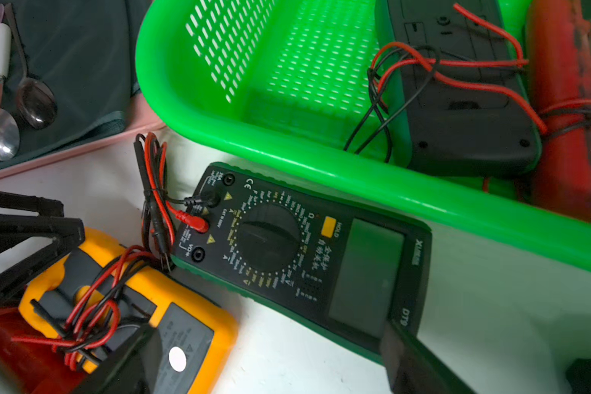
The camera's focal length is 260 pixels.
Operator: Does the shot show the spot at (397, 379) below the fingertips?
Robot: yes
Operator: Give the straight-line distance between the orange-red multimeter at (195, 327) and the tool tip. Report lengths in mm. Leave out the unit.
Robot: 80
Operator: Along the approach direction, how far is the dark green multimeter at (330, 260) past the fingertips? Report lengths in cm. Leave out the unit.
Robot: 6.8
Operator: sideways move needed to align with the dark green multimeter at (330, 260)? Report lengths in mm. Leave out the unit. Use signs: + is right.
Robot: +39
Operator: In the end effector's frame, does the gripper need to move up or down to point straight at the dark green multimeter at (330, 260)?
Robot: down
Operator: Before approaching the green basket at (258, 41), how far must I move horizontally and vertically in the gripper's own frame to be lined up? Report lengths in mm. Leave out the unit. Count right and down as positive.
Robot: -11, -97
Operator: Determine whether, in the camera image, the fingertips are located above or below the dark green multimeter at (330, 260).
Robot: below
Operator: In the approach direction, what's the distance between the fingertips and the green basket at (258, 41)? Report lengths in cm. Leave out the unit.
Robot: 20.2
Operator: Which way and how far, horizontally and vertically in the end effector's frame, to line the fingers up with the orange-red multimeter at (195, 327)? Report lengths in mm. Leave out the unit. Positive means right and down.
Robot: -46, +51
